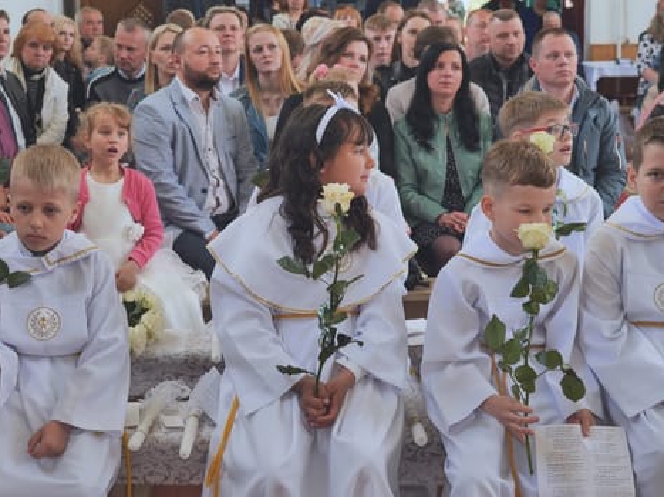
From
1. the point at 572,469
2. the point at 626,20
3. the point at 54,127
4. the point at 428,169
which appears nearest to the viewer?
the point at 572,469

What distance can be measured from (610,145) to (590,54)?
1026cm

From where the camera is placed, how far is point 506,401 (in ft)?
10.8

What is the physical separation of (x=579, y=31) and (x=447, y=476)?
1332cm

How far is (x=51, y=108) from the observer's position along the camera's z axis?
23.1ft

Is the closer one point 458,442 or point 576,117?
point 458,442

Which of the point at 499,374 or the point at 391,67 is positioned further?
the point at 391,67

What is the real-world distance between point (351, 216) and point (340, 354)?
1.38ft

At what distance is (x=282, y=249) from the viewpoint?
3536 millimetres

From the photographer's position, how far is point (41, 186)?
337cm

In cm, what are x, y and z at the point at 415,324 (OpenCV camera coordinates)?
(30, 27, 423)

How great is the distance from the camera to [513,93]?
6.69 metres

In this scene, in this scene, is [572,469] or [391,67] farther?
[391,67]

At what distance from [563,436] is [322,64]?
3.14 m

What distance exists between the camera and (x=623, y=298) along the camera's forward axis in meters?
3.53

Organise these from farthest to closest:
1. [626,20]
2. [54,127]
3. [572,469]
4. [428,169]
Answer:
[626,20] → [54,127] → [428,169] → [572,469]

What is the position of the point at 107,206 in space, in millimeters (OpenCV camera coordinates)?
(-904, -169, 4799)

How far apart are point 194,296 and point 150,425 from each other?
120 cm

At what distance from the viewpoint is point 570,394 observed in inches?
123

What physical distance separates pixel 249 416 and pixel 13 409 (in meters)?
0.68

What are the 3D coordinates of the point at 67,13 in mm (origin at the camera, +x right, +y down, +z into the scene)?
(-2843, -2529, 12818)

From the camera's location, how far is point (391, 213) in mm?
4330

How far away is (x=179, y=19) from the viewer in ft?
25.6
